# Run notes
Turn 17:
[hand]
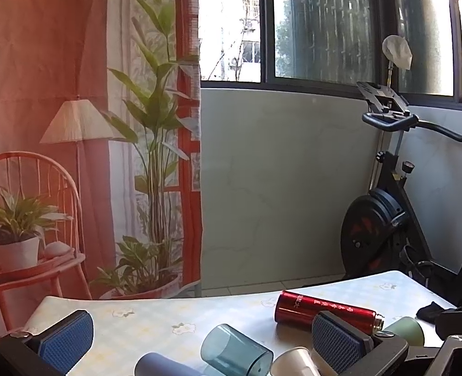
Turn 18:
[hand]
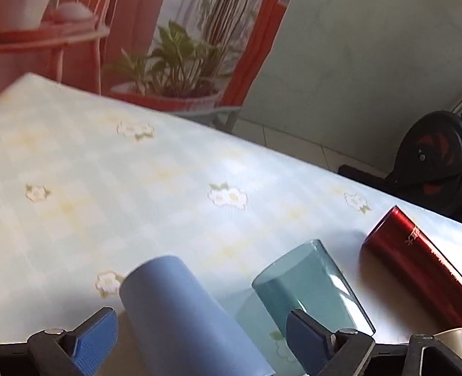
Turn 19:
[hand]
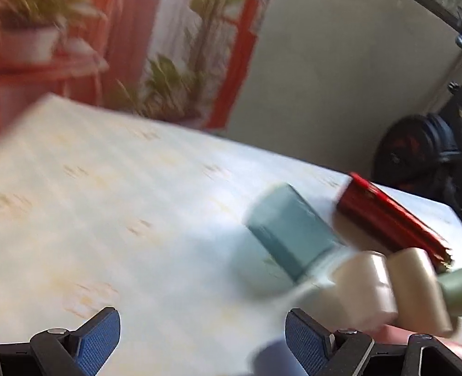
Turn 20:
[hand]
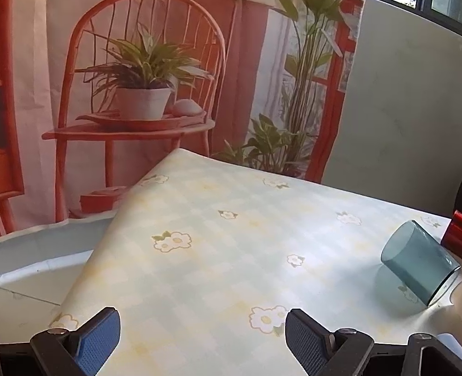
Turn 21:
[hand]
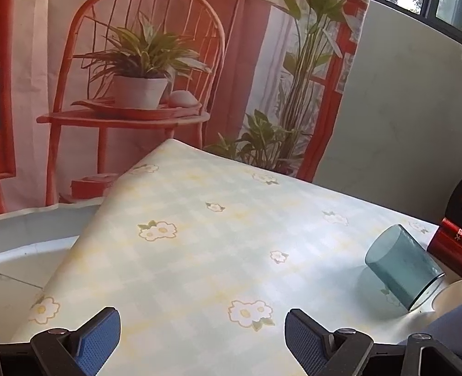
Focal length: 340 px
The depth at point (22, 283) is 2.6ft.
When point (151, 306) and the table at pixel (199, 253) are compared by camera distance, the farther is the table at pixel (199, 253).
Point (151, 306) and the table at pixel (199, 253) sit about 0.3ft from each other.
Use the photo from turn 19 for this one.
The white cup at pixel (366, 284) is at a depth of 1.0ft.
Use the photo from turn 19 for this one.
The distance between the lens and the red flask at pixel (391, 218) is 1.4ft.
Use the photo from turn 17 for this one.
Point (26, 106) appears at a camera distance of 2.5ft.
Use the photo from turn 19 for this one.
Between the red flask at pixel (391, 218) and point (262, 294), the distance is 0.8ft.
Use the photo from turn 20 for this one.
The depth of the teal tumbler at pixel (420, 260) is 1.1ft.
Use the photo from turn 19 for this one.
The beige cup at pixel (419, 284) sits 1.1ft from the camera.
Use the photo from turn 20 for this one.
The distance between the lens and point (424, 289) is 1.1ft.
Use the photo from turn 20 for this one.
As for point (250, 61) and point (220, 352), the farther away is point (250, 61).
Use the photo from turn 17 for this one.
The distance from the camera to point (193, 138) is 4.0ft.
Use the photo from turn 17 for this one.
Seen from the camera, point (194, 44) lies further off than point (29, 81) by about 1.3ft.
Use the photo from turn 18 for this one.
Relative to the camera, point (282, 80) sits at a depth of 4.2ft.
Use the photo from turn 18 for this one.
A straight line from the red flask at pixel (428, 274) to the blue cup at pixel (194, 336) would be 1.0ft long.
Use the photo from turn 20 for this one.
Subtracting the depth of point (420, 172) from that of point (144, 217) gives -3.5ft.
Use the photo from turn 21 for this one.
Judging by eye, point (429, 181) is 4.9ft from the camera.
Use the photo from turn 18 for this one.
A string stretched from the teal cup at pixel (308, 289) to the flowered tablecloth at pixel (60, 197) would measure 0.7ft.
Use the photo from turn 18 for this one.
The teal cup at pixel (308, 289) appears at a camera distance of 0.8ft.
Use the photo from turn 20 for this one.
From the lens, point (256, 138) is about 3.4ft away.
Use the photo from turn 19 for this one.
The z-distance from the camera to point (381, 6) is 4.0ft.
